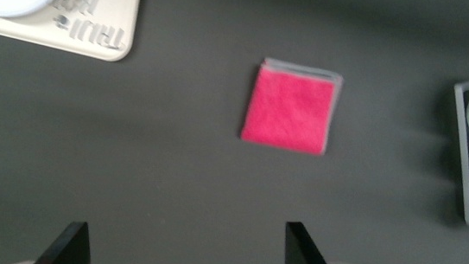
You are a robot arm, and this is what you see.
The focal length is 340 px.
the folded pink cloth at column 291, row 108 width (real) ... 12.0 cm
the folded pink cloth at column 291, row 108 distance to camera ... 47.4 cm
